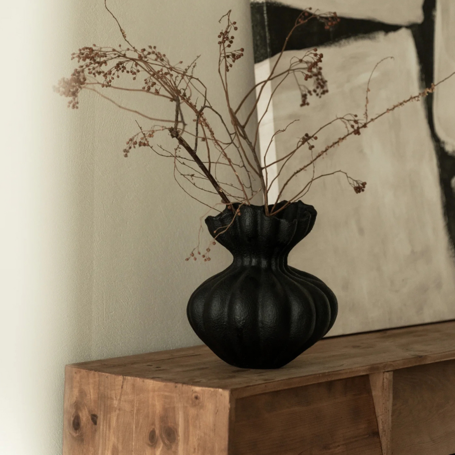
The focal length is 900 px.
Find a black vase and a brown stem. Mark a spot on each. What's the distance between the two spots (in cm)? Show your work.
Black vase: pixel (261, 290), depth ≈ 148.6 cm
Brown stem: pixel (200, 164), depth ≈ 154.8 cm
Gap across the image ≈ 23.7 cm
Depth gap = 154.8 - 148.6 = 6.2 cm
Total distance = √(gap across the image² + depth gap²) = √(23.7² + 6.2²) = 24.5 cm
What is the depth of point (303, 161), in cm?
193.8
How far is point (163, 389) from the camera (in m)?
1.44
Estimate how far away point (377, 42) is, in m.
2.13
